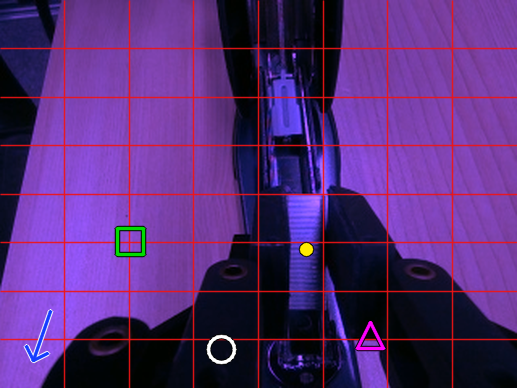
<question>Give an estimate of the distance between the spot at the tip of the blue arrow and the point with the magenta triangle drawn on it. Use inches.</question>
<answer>around 5.9 inches</answer>
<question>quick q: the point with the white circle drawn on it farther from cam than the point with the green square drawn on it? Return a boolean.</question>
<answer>false</answer>
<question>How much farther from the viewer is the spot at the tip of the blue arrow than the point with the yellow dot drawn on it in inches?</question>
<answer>around 2.2 inches</answer>
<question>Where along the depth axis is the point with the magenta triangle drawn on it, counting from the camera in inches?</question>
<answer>around 3.1 inches</answer>
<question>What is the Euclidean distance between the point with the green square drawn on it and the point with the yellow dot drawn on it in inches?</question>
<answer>around 4.2 inches</answer>
